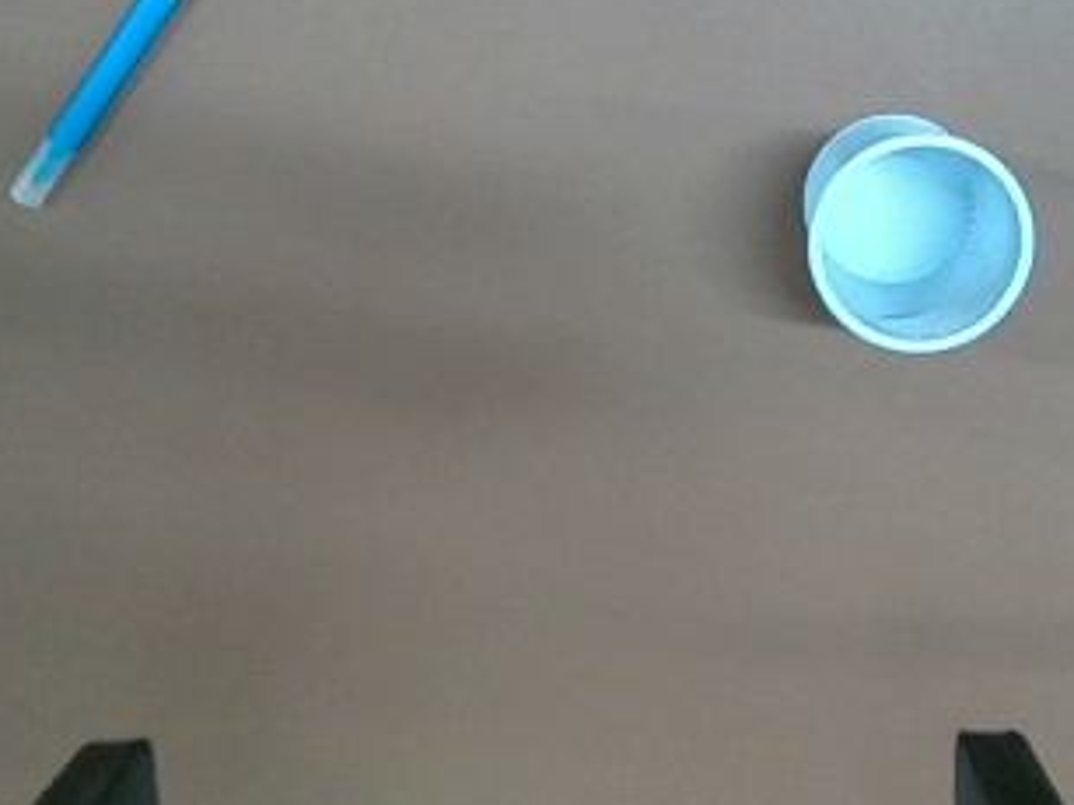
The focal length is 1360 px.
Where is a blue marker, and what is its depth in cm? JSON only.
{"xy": [117, 64], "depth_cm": 62.9}
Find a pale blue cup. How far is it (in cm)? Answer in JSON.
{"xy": [925, 232], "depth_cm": 62.8}
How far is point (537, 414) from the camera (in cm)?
66.4
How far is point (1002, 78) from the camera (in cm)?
62.4
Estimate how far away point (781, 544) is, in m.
0.672
